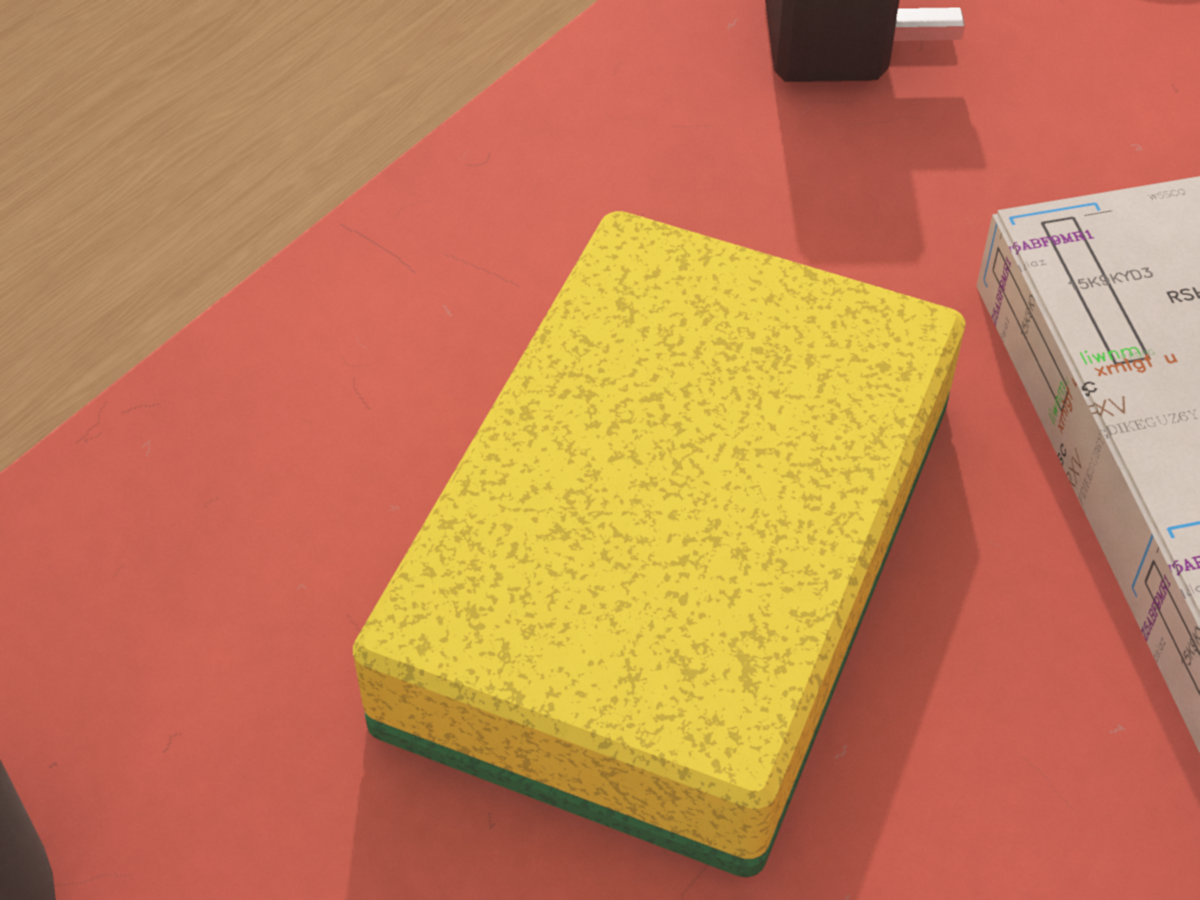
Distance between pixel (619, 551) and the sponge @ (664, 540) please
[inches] ~0.3 inches
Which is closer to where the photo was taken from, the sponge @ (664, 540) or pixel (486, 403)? The sponge @ (664, 540)
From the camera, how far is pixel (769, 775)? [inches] ~12.0 inches
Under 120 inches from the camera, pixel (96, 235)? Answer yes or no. Yes
